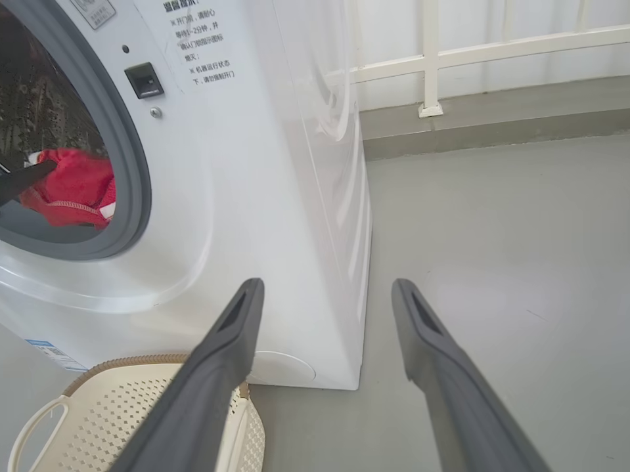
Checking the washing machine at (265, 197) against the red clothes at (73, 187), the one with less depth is the washing machine.
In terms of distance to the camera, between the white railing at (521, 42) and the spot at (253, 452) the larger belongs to the white railing at (521, 42).
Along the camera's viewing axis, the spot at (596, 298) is 489 mm out.
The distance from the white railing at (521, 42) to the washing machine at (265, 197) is 879 mm.
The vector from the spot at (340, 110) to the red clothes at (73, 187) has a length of 317 mm.
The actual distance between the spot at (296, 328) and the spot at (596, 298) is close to 480 mm.
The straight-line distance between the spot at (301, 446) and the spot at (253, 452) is 102 mm.
